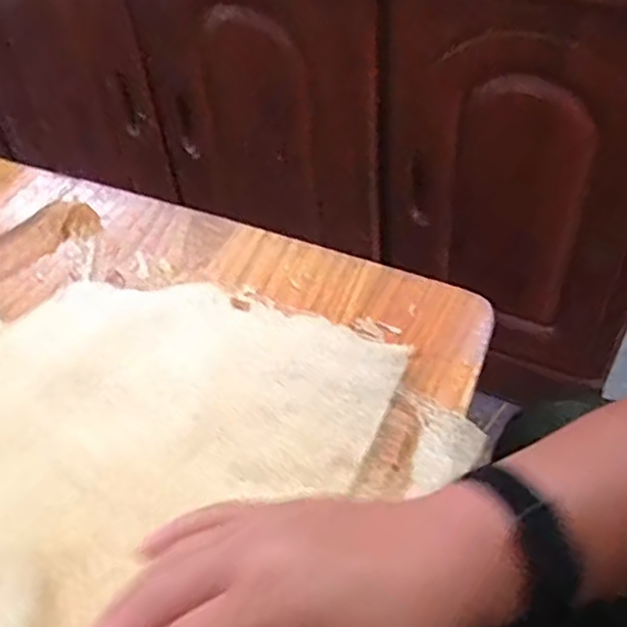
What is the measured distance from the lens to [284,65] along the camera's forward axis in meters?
0.825

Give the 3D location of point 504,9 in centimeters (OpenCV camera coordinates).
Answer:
(17.3, -27.5, 59.9)

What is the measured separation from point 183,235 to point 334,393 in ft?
0.704

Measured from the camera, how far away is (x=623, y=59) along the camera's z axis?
23.79 inches

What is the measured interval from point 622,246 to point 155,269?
1.868 ft

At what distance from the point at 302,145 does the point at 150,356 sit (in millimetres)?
491

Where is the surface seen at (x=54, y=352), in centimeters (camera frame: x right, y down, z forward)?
(-17.7, 2.5, 51.9)

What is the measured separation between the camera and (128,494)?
1.421 ft

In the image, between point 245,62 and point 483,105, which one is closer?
point 483,105

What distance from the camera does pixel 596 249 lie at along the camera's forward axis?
0.849 metres

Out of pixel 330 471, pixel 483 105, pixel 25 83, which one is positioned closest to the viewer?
pixel 330 471

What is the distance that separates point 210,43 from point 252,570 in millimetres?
706

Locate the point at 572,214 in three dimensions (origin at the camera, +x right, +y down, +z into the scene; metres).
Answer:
(0.314, -0.118, 0.820)

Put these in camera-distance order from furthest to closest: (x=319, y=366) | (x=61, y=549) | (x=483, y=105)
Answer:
(x=483, y=105) → (x=319, y=366) → (x=61, y=549)

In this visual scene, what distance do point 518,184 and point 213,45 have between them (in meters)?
0.406

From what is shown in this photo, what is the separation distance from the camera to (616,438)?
1.131 feet

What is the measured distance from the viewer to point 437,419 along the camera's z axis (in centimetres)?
48.7

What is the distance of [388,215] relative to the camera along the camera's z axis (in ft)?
3.014

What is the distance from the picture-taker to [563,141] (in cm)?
73.7

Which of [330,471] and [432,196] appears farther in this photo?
[432,196]

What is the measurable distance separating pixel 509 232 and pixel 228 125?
0.398m

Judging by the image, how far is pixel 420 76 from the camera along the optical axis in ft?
2.409

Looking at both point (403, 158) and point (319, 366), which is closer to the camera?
point (319, 366)
